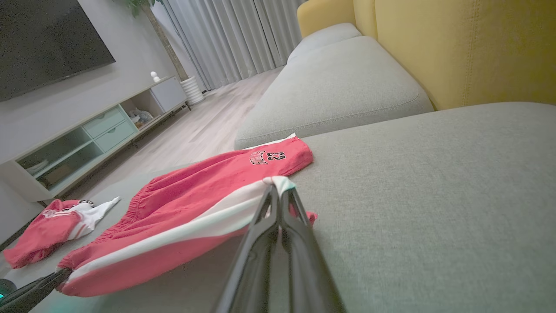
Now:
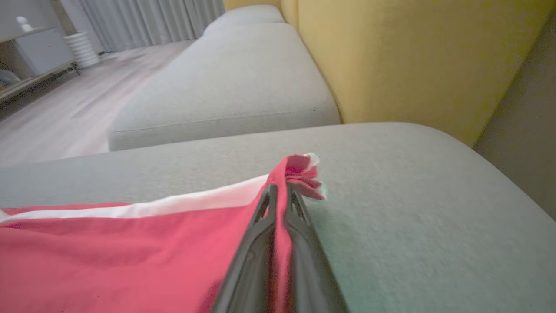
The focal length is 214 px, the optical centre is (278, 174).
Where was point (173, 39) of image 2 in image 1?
[257, 71]
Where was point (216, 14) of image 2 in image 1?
[293, 42]
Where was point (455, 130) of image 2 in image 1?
out of view
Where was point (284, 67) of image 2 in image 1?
[371, 72]
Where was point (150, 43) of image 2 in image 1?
[240, 78]
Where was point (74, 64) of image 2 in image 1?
[186, 102]
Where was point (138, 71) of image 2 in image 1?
[233, 101]
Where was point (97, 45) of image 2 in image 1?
[201, 86]
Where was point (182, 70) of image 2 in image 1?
[281, 90]
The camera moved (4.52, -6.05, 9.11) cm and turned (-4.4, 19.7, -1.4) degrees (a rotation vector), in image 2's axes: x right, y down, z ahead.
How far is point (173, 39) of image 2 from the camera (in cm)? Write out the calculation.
In image 1: (257, 71)
Lens distortion: small
Corrected for the turn = (257, 71) rotated by (4.4, -19.7, 1.4) degrees = (177, 36)
Disparity in x = 177 - 173 = 4 px, too small to triangulate
Depth by eye ≈ 299.5 cm
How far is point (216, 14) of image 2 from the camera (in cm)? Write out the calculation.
In image 1: (293, 42)
Lens distortion: small
Corrected for the turn = (293, 42) rotated by (4.4, -19.7, 1.4) degrees = (220, 12)
Disparity in x = 220 - 216 = 4 px, too small to triangulate
Depth by eye ≈ 285.1 cm
